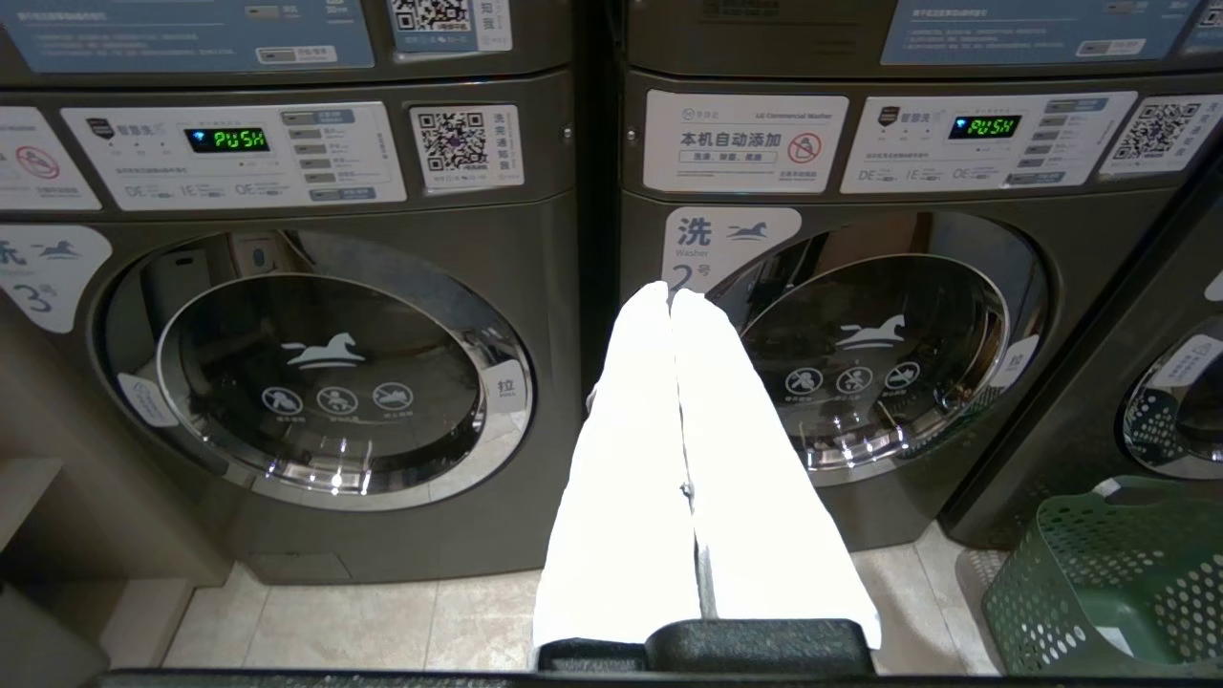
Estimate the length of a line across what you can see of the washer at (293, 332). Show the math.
Actual size ≈ 64.6 cm
Opposite edges: (48, 342), (576, 322)
Size in the image = √((576 - 48)² + (342 - 322)²) = 528 px
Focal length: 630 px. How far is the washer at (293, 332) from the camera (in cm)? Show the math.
Depth = focal length · actual size / size in the image = 630 · 64.6 / 528 = 77.1 cm
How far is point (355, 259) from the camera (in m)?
0.69
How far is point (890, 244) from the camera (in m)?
0.73
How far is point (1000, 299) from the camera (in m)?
0.82
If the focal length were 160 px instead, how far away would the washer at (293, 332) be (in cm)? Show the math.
Depth = focal length · actual size / size in the image = 160 · 64.6 / 528 = 19.6 cm
